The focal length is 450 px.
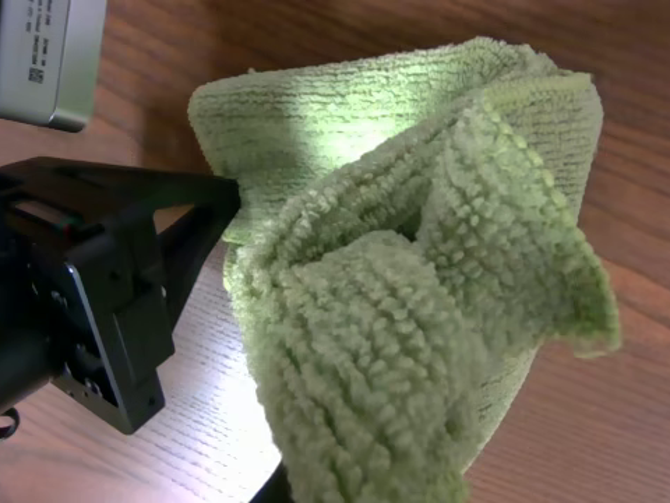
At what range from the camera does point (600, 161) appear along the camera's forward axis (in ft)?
0.628

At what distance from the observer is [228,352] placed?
242 mm

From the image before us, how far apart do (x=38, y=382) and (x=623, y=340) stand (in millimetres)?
230

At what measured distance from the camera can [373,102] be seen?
0.557ft

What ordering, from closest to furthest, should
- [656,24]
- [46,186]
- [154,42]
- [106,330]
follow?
[106,330] → [46,186] → [656,24] → [154,42]

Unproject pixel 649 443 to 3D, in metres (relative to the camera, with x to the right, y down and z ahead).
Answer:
(0.152, 0.093, 0.213)

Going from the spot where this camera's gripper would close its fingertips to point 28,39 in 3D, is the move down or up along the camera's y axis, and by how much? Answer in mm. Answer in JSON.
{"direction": "up", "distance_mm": 86}

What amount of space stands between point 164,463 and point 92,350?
175 millimetres

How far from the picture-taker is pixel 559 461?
22.3 centimetres

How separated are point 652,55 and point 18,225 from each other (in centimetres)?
23.5

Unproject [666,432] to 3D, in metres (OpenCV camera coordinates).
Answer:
(0.159, 0.086, 0.211)

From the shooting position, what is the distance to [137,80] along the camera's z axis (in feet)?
0.723

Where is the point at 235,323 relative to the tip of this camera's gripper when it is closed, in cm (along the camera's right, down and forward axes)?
(-5.4, 0.3, 14.3)

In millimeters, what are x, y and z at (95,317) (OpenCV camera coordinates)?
(-61, 17, 116)

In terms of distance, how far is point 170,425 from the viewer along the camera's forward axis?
0.849 ft

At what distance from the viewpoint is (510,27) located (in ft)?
0.614

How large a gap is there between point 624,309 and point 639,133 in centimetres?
7.8

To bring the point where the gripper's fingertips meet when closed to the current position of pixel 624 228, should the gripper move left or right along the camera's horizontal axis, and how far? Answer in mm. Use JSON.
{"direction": "right", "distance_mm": 126}

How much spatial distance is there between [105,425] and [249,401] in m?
0.092

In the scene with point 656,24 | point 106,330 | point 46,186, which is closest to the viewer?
point 106,330

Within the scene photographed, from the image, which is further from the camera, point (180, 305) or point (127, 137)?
point (127, 137)

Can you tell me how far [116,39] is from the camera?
0.218 meters

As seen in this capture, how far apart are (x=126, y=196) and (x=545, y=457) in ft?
0.736

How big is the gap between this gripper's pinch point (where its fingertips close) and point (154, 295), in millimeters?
69

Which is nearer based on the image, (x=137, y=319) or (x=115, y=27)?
(x=137, y=319)

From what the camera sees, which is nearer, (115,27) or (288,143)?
(288,143)

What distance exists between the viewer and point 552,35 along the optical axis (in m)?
0.185
